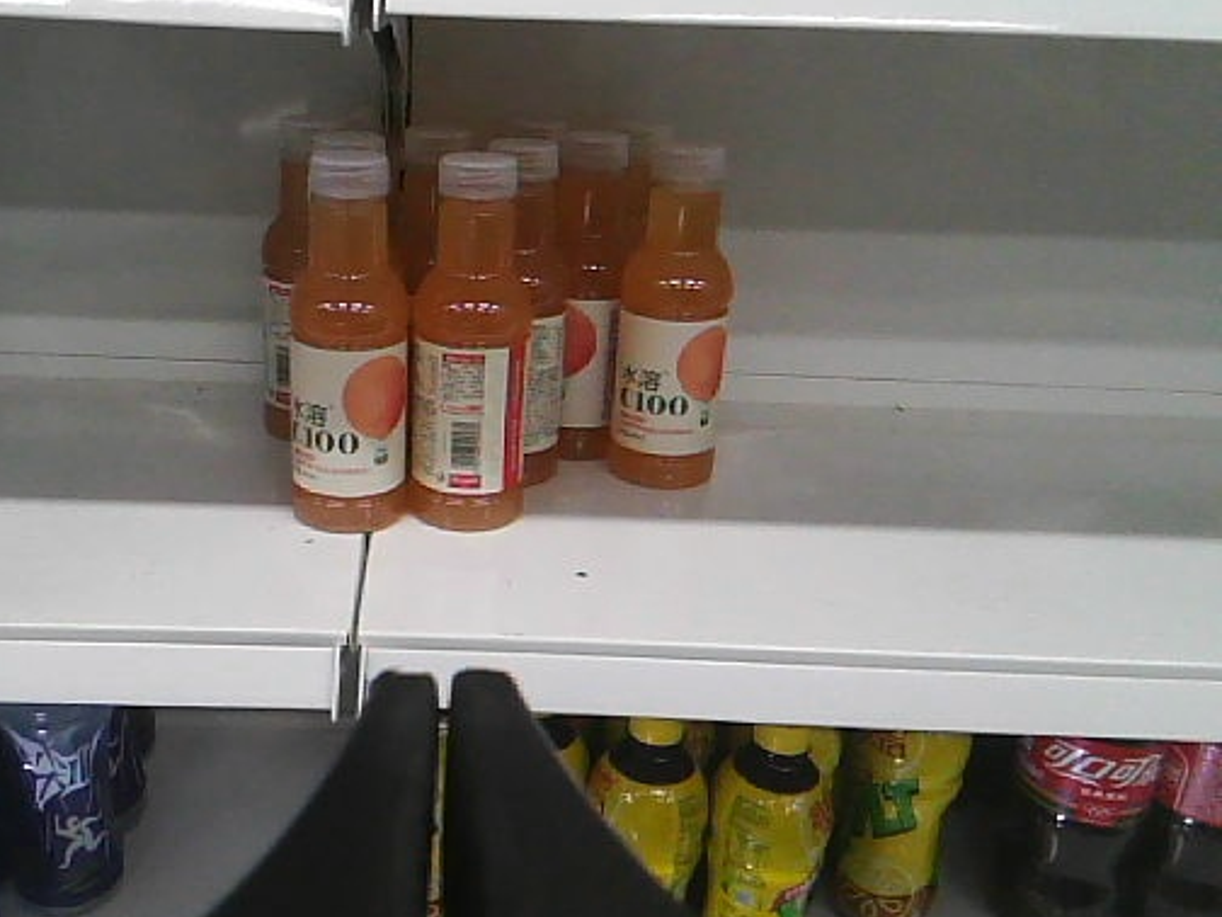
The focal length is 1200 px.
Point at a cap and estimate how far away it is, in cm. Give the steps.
Position in the image: (476, 175)
Opposite edges: (440, 175), (515, 175)
Span in pixels = 515 - 440 = 75 px
True span ~ 3.7 cm
Distance from the camera = focal length * true span / span in pixels = 1200 * 3.7 / 75 = 59.2 cm
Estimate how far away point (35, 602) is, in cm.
56.8
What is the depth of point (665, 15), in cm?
42.9
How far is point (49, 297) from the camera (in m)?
0.836
